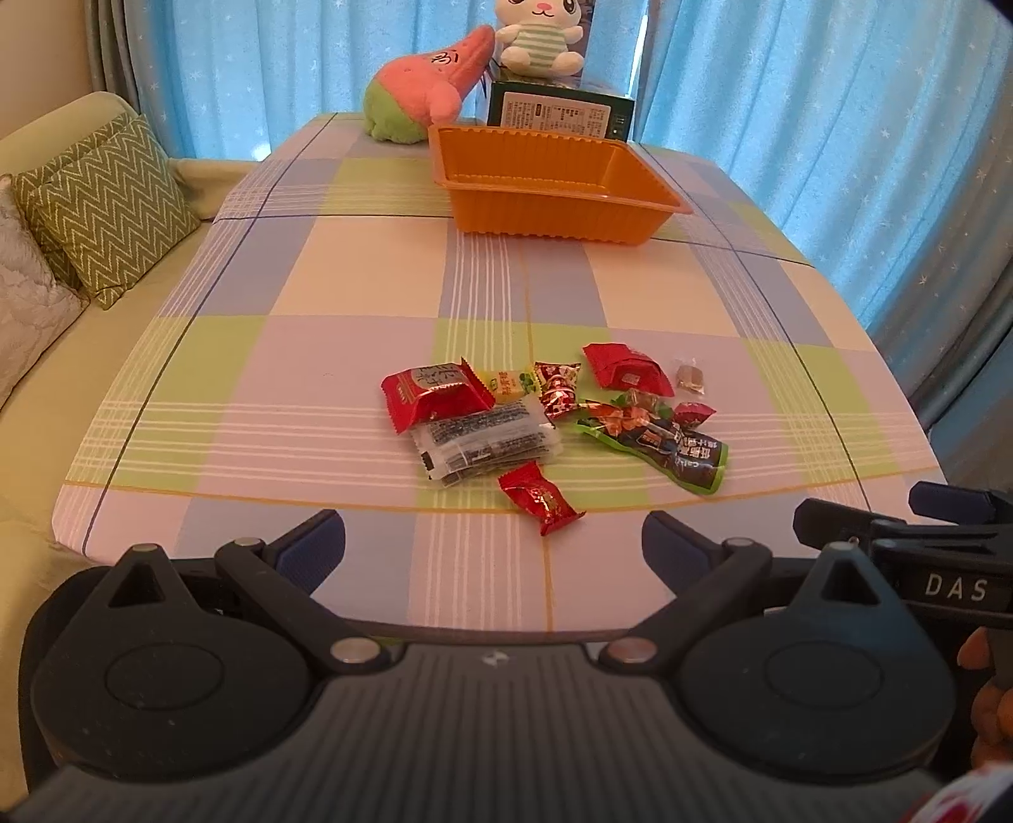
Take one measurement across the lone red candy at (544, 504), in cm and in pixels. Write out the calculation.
True size ≈ 4.5 cm
Endpoints: (513, 469), (564, 526)
Apparent size = √((564 - 513)² + (526 - 469)²) = 76 px
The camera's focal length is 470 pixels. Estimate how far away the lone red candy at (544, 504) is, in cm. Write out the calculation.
Depth = focal length · true size / apparent size = 470 · 4.5 / 76 = 27.8 cm
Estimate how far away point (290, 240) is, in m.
0.435
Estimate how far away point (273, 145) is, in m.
1.035
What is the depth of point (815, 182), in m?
0.788
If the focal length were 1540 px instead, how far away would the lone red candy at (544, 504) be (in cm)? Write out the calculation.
Depth = focal length · true size / apparent size = 1540 · 4.5 / 76 = 91.2 cm
